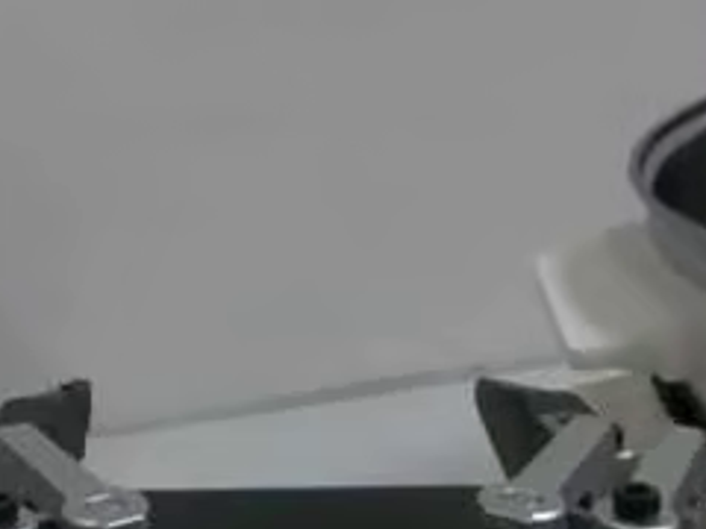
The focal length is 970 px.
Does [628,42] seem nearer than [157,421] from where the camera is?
Yes

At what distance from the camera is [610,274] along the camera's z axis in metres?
0.320

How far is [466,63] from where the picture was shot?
630 mm

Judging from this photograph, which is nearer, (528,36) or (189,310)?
(528,36)

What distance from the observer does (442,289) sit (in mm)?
681

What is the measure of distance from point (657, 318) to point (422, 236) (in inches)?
15.20

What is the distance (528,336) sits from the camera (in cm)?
69.2

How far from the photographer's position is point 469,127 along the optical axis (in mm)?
644

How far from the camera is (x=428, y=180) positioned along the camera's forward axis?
2.152ft

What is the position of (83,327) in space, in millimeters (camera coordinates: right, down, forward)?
(-197, 46, 696)

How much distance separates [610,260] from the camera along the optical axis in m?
0.328

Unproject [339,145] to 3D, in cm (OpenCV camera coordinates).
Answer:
(-1.0, -8.0, 64.9)

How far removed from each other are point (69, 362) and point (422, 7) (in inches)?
14.14

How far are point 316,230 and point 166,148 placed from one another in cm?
11.8

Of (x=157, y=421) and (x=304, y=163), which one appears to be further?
(x=157, y=421)

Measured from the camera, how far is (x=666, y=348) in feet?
0.932

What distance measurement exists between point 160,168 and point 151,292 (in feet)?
0.300

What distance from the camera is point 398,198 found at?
2.168 feet

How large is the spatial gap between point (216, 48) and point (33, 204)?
6.84 inches

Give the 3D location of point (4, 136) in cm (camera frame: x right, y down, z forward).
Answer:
(-24.5, -8.9, 65.2)

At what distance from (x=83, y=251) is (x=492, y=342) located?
0.294 meters
